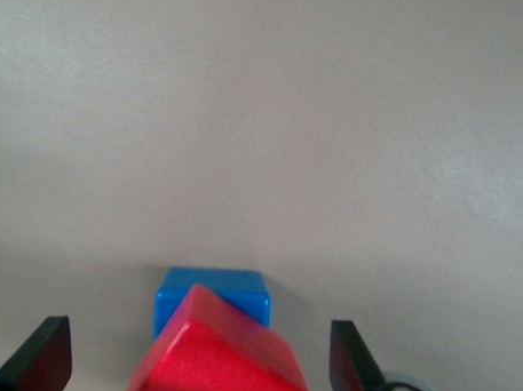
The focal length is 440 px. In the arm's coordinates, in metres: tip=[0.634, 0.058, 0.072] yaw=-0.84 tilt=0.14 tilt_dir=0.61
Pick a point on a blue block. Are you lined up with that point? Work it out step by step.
Blue block: at (243, 288)
Going straight down, the gripper lands at: (204, 330)
Error right in the image: about 0.016 m
Error up in the image: about 0.007 m
Image right, in the arm's axes = (cos(yaw), sin(yaw)) = (cos(-0.84), sin(-0.84)) = (0.667, -0.745)
Image up, in the arm's axes = (-sin(yaw), cos(yaw)) = (0.745, 0.667)
Move = error right * image right + error up * image up = 0.016 * (0.667, -0.745) + 0.007 * (0.745, 0.667) = (0.016, -0.007) m
Goal = tip + move = (0.634, 0.058) + (0.016, -0.007) = (0.650, 0.051) m
Distance to move = sqrt(0.016^2 + (-0.007)^2) = 0.017 m
Lined up (within 0.02 m)? 0.017 < 0.02, so yes
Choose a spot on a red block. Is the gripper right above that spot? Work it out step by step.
Red block: at (216, 378)
Going straight down, the gripper lands at: (204, 330)
Error right in the image: about 0.005 m
Error up in the image: about -0.007 m
Image right, in the arm's axes = (cos(yaw), sin(yaw)) = (cos(-0.84), sin(-0.84)) = (0.667, -0.745)
Image up, in the arm's axes = (-sin(yaw), cos(yaw)) = (0.745, 0.667)
Move = error right * image right + error up * image up = 0.005 * (0.667, -0.745) + (-0.007) * (0.745, 0.667) = (-0.002, -0.008) m
Goal = tip + move = (0.634, 0.058) + (-0.002, -0.008) = (0.632, 0.050) m
Distance to move = sqrt((-0.002)^2 + (-0.008)^2) = 0.008 m
Lined up (within 0.02 m)? 0.008 < 0.02, so yes
